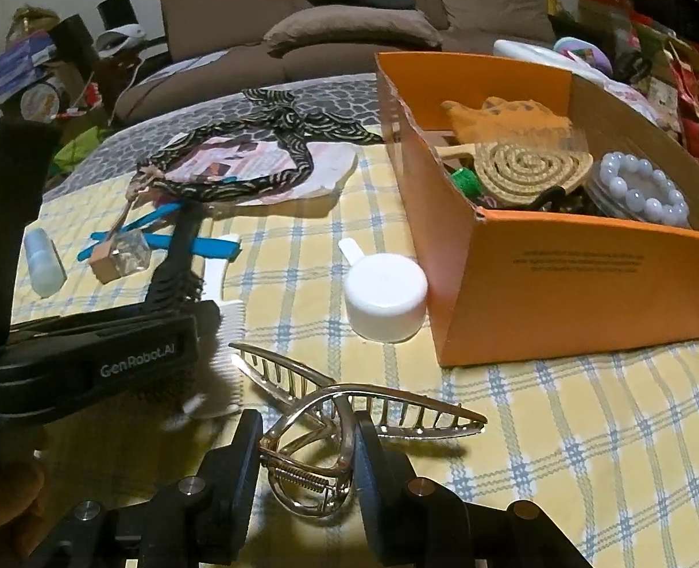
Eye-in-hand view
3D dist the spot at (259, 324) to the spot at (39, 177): 15 centimetres
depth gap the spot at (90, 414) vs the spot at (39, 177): 9 centimetres
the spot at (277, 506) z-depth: 14 centimetres
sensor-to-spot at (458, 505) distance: 7 centimetres
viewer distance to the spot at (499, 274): 12 centimetres
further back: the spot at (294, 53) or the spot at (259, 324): The spot at (294, 53)
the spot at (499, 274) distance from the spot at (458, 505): 8 centimetres
